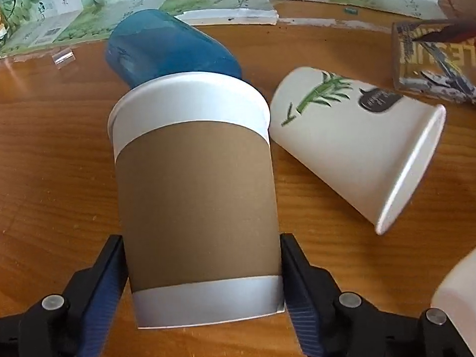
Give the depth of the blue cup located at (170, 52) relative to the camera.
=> approx. 19.2 cm
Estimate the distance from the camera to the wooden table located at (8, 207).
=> approx. 21.7 cm
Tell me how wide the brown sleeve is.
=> approx. 5.4 cm
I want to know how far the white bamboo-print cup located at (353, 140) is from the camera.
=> approx. 11.7 cm
